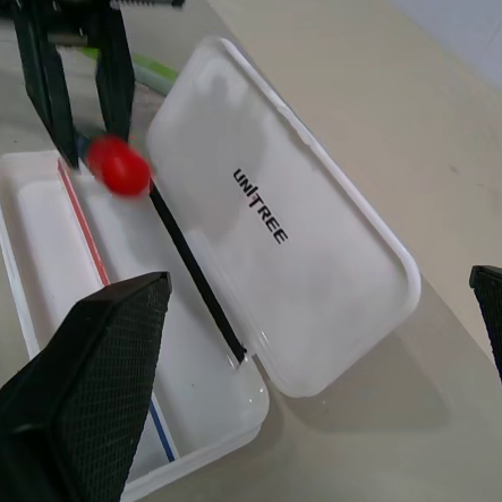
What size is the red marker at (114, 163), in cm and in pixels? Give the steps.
True span ≈ 3.4 cm
Edges: (92, 143), (146, 193)
Span in the image = √((146 − 92)² + (193 − 143)²) = 74 px
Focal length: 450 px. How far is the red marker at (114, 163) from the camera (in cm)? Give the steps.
Depth = focal length × true span / span in the image = 450 × 3.4 / 74 = 20.7 cm
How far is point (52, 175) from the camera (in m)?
0.273
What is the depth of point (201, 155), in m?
0.266
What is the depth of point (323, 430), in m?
0.222
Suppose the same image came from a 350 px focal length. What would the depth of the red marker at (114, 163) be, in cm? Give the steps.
Depth = focal length × true span / span in the image = 350 × 3.4 / 74 = 16.1 cm
